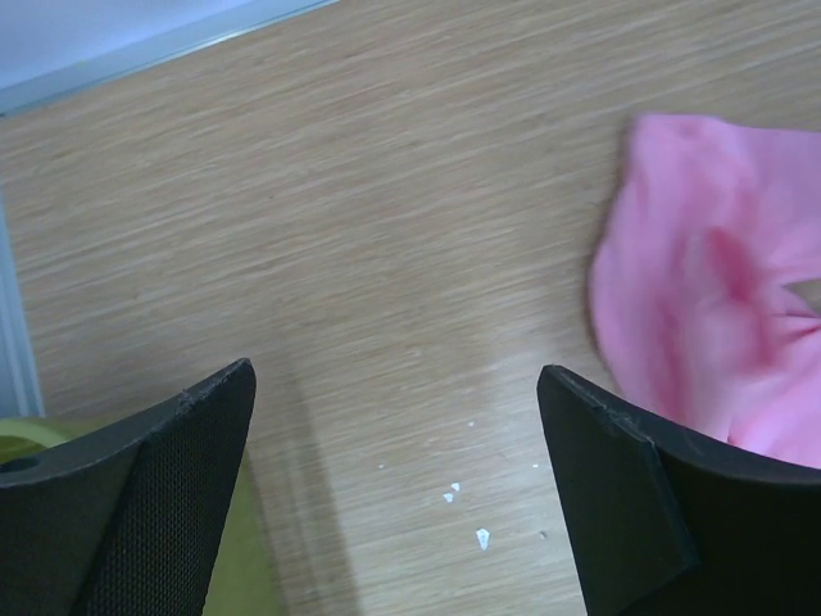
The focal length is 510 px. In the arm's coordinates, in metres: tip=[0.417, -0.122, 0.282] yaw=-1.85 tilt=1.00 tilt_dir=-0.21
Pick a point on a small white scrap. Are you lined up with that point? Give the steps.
Small white scrap: at (482, 535)
Going straight down, the gripper lands at: (439, 371)
Offset right in the picture ≈ 0.033 m
Offset up in the picture ≈ -0.130 m
Picture right, in the arm's axes = (cos(yaw), sin(yaw)) = (cos(-1.85), sin(-1.85)) = (-0.276, -0.961)
Picture up, in the arm's axes = (-sin(yaw), cos(yaw)) = (0.961, -0.276)
Move = offset right × picture right + offset up × picture up = 0.033 × (-0.276, -0.961) + (-0.130) × (0.961, -0.276) = (-0.134, 0.004) m
New position = tip + move = (0.417, -0.122) + (-0.134, 0.004) = (0.283, -0.118) m
Distance to move = √((-0.134)² + 0.004²) = 0.134 m
Lined up (within 0.02 m)? 0.134 ≥ 0.02, so no
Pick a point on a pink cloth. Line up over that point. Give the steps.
Pink cloth: at (708, 345)
Going straight down, the gripper lands at: (439, 371)
Offset right in the picture ≈ 0.204 m
Offset up in the picture ≈ 0.018 m
Picture right, in the arm's axes = (cos(yaw), sin(yaw)) = (cos(-1.85), sin(-1.85)) = (-0.276, -0.961)
Picture up, in the arm's axes = (-sin(yaw), cos(yaw)) = (0.961, -0.276)
Move = offset right × picture right + offset up × picture up = 0.204 × (-0.276, -0.961) + 0.018 × (0.961, -0.276) = (-0.039, -0.201) m
New position = tip + move = (0.417, -0.122) + (-0.039, -0.201) = (0.378, -0.323) m
Distance to move = √((-0.039)² + (-0.201)²) = 0.205 m
Lined up before moving (within 0.02 m)? 0.205 ≥ 0.02, so no
